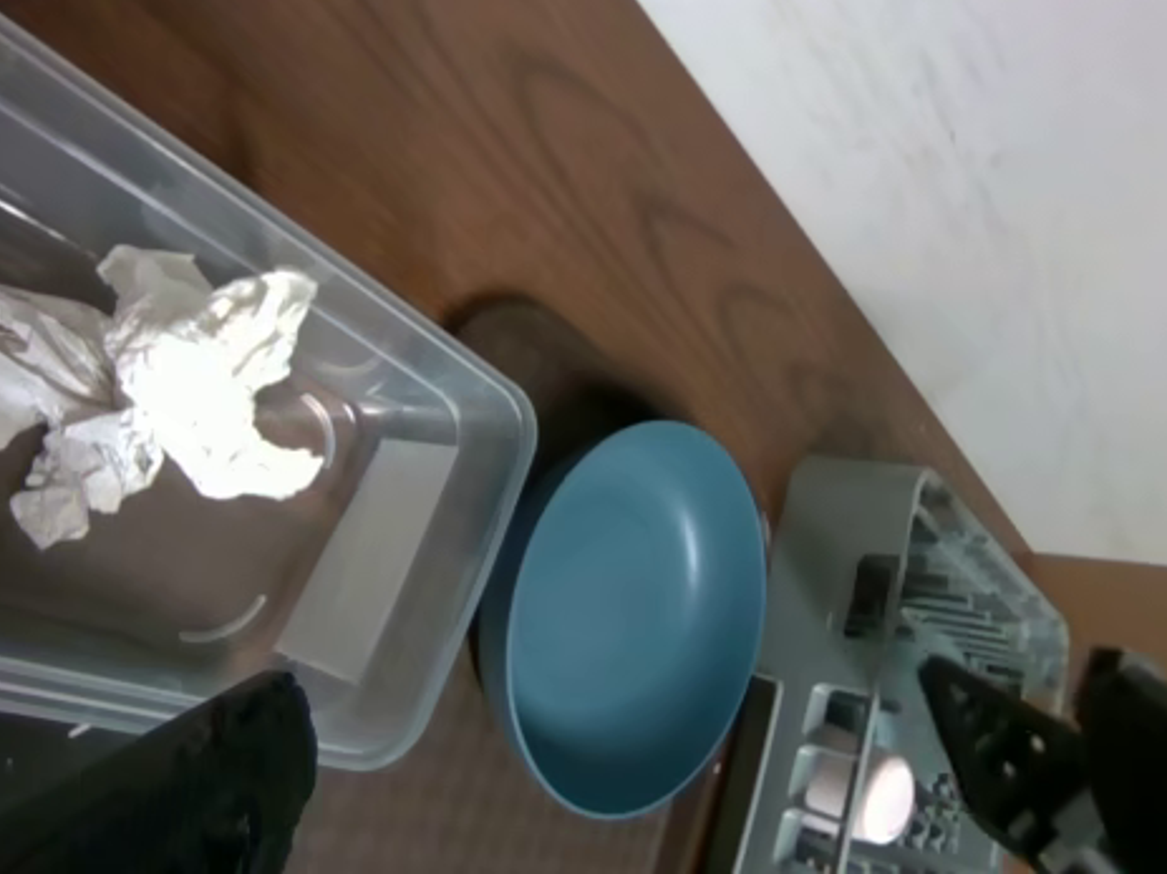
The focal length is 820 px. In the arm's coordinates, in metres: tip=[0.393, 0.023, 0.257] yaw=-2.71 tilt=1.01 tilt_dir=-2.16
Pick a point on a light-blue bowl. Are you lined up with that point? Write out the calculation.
Light-blue bowl: pixel (621, 618)
Where the gripper would land, going straight down: (7, 524)
Offset right in the picture ≈ 0.280 m
Offset up in the picture ≈ -0.080 m
Picture right, in the arm's axes = (cos(yaw), sin(yaw)) = (cos(-2.71), sin(-2.71)) = (-0.908, -0.418)
Picture up, in the arm's axes = (-sin(yaw), cos(yaw)) = (0.418, -0.908)
Move = offset right × picture right + offset up × picture up = 0.280 × (-0.908, -0.418) + (-0.080) × (0.418, -0.908) = (-0.288, -0.044) m
Goal = tip + move = (0.393, 0.023) + (-0.288, -0.044) = (0.105, -0.021) m
Distance to move = √((-0.288)² + (-0.044)²) = 0.291 m
Lined up (within 0.02 m)? 0.291 ≥ 0.02, so no
